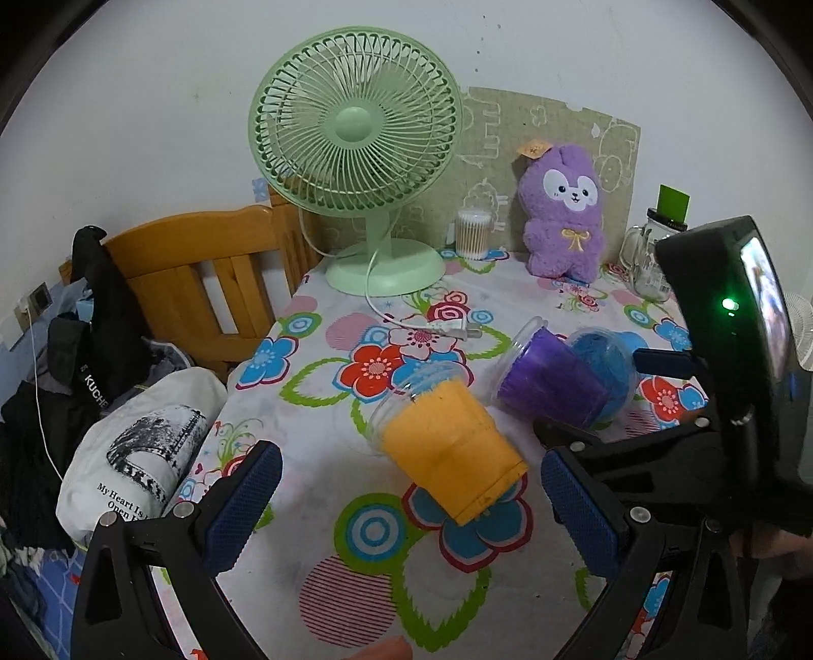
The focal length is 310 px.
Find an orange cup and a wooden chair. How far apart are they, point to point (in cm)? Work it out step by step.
Orange cup: at (450, 450), depth ≈ 15.8 cm
Wooden chair: at (204, 274), depth ≈ 55.5 cm
Offset across the image ≈ 51.6 cm
Depth offset = 55.5 - 15.8 = 39.7 cm
Straight-line distance = √(offset across the image² + depth offset²) = √(51.6² + 39.7²) = 65.1 cm
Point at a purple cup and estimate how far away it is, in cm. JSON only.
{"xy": [552, 381], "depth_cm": 19.4}
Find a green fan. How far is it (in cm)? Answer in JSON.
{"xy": [356, 137], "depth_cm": 23.3}
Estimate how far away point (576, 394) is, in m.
0.188
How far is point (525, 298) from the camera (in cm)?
38.2
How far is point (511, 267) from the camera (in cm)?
45.7
